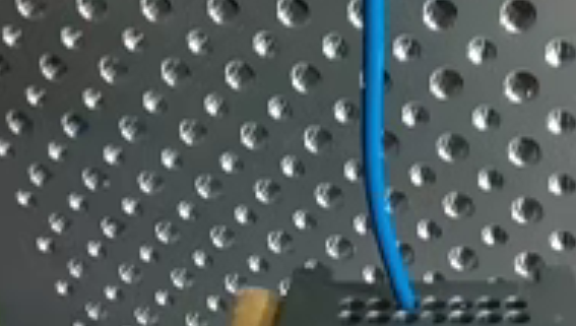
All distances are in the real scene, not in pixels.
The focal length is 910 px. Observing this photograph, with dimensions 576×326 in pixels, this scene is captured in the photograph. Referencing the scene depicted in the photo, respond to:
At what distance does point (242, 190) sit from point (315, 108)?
42 millimetres

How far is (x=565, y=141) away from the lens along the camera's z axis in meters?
0.236

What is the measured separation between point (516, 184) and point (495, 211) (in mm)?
12

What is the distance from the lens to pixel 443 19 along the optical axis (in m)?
0.233

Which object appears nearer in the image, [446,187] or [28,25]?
[446,187]

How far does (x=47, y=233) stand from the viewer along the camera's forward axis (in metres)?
0.332

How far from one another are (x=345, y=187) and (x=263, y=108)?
33mm

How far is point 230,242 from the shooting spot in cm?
30.5

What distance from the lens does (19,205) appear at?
0.329 m

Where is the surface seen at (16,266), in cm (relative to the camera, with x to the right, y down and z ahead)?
(-9.6, 3.8, 34.8)

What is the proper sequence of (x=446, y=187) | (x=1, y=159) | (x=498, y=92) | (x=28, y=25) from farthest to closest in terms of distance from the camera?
(x=1, y=159) > (x=28, y=25) > (x=446, y=187) > (x=498, y=92)

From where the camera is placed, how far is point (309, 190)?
0.911 feet

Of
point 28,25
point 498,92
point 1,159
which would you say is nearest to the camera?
point 498,92

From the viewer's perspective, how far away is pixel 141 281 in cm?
33.0

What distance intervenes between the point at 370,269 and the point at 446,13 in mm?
93

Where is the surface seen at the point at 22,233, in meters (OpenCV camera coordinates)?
(-0.091, 0.025, 0.336)

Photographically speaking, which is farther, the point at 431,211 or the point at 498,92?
the point at 431,211

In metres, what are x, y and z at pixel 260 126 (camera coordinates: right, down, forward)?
(-0.008, -0.011, 0.274)

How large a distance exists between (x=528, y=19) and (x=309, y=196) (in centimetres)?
9.0

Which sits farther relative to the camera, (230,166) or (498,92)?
(230,166)

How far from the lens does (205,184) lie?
0.295 m

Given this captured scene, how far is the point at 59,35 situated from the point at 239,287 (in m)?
0.100

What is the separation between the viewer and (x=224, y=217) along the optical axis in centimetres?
29.7
